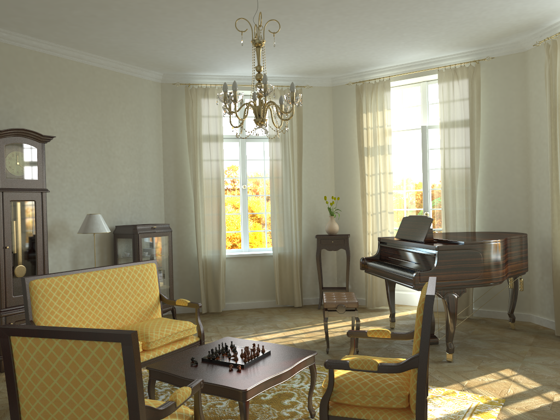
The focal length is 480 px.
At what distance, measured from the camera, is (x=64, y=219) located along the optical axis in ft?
19.6

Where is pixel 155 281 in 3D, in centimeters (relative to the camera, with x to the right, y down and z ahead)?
(-121, 69, 470)

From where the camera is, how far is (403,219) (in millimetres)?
5802

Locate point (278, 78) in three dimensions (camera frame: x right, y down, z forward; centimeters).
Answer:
(-3, -205, 757)

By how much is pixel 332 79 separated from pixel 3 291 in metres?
5.43

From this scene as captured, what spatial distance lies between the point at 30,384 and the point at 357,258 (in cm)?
598

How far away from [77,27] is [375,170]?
4362mm

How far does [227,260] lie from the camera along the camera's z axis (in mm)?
7506

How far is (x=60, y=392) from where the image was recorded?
2.08m

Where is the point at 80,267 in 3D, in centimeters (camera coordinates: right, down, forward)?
(-253, 73, 614)

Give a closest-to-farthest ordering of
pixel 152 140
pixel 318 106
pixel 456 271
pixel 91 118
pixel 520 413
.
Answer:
pixel 520 413
pixel 456 271
pixel 91 118
pixel 152 140
pixel 318 106

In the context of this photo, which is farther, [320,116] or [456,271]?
[320,116]

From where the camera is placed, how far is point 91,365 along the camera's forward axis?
2.02 meters

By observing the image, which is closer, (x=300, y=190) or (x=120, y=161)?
(x=120, y=161)

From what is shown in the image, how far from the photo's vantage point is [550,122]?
556 cm

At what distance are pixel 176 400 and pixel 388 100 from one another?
19.2ft

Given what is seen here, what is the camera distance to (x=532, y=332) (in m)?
5.76

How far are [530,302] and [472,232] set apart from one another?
1181 mm

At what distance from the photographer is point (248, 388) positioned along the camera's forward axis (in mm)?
2902

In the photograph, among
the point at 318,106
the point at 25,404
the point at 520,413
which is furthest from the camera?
the point at 318,106

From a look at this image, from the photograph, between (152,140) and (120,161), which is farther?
(152,140)

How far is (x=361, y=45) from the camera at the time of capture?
6158 millimetres

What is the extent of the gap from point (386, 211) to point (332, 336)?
7.40ft
